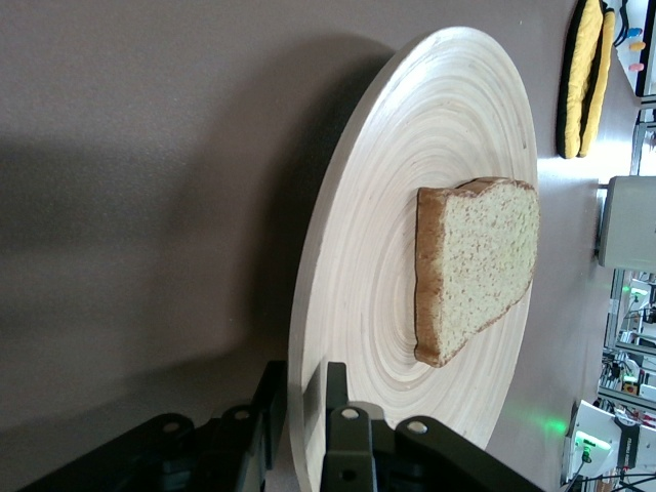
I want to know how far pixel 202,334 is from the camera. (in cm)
15.5 cm
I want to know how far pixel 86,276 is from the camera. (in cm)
12.1 cm
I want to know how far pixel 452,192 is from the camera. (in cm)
24.1 cm
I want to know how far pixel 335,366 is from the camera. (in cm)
15.5 cm
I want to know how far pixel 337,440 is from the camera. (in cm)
10.4 cm
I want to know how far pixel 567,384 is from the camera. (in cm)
94.6 cm
